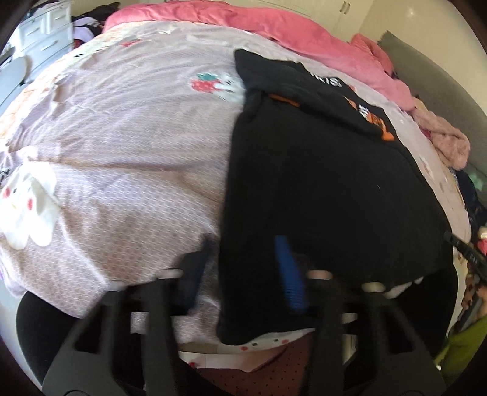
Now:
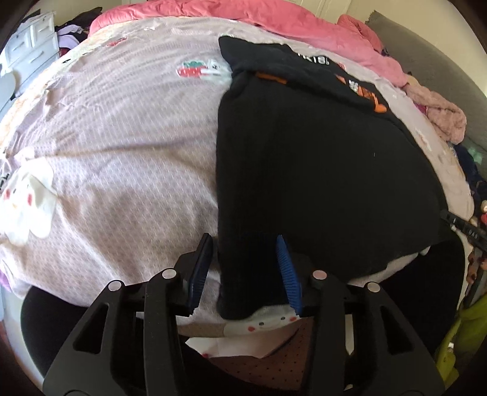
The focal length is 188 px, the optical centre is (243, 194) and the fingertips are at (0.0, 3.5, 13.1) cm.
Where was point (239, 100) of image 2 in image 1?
[253, 124]
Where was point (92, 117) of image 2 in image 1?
[99, 124]
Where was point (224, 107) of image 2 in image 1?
[238, 131]
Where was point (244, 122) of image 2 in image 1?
[257, 150]
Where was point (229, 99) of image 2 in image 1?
[243, 122]
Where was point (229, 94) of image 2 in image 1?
[243, 116]
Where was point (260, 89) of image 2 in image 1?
[273, 112]
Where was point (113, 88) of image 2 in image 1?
[123, 93]
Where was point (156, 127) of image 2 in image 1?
[166, 146]
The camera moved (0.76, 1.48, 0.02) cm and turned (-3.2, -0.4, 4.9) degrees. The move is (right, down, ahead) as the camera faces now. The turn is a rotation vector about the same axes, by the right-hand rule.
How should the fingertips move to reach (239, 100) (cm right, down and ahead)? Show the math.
Match in image 1: (253, 124)
Lens distortion: too large to triangulate
Depth by eye ≈ 15.7 cm
Right of the camera ≈ -0.4 cm
Down from the camera ≈ -8.6 cm
From the fingertips = (right, down, depth) - fingertips = (-0.4, -8.6, 15.7) - (0.0, 3.5, 13.1) = (-0.4, -12.1, 2.6) cm
Between the fingers? no
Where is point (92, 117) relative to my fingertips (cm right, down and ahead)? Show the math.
Match in image 1: (99, 124)
Lens distortion: too large to triangulate
Depth by eye ≈ 13.7 cm
Right of the camera ≈ -16.0 cm
Down from the camera ≈ -8.1 cm
From the fingertips = (right, down, depth) - fingertips = (-16.0, -8.1, 13.7) - (0.0, 3.5, 13.1) = (-16.0, -11.6, 0.6) cm
Between the fingers? no
